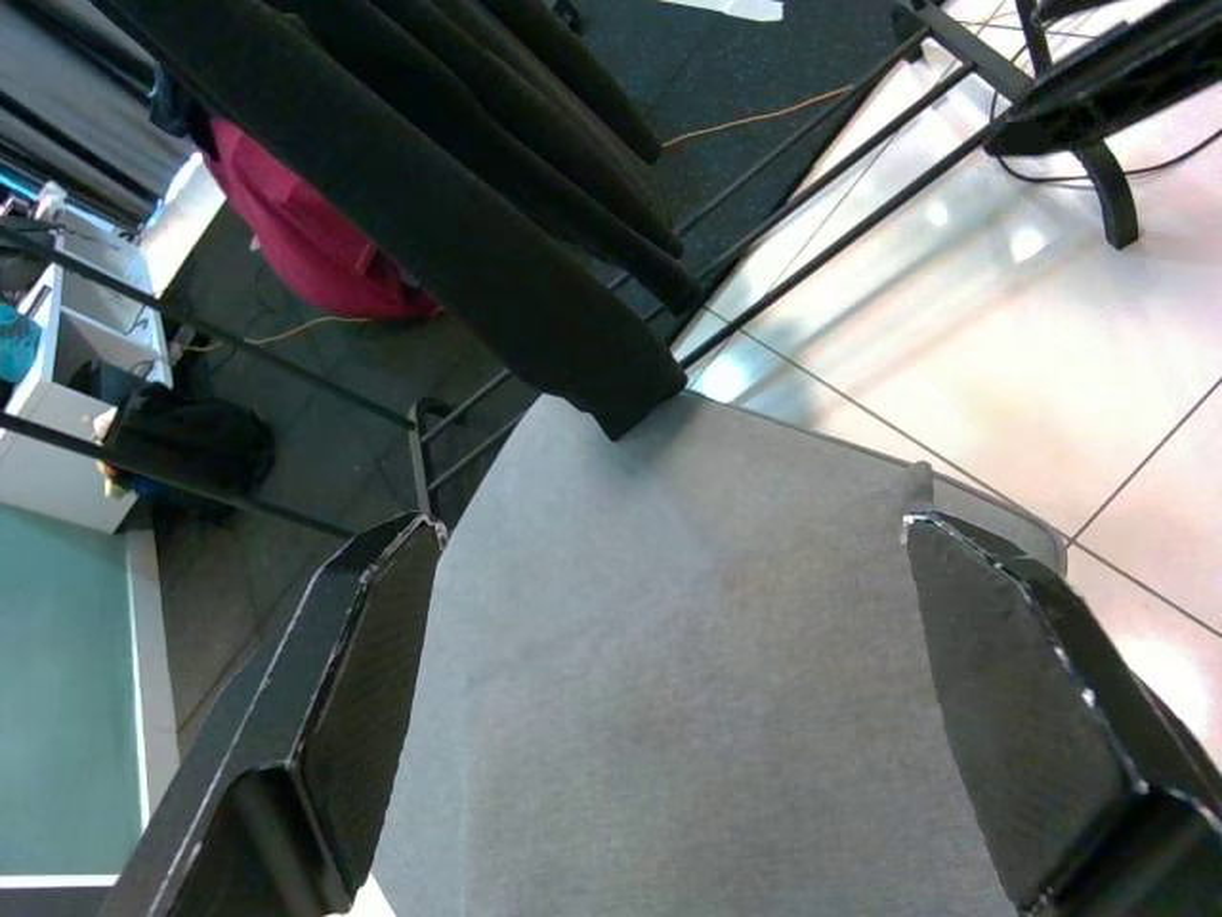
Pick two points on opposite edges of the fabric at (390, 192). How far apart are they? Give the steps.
Actual size ≈ 7.3 cm
Edges: (361, 227), (434, 142)
Size in pixels = √((434 − 361)² + (227 − 142)²) = 112 px
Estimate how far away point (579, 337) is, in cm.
63.8
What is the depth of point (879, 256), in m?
1.083
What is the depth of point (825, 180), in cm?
101.3
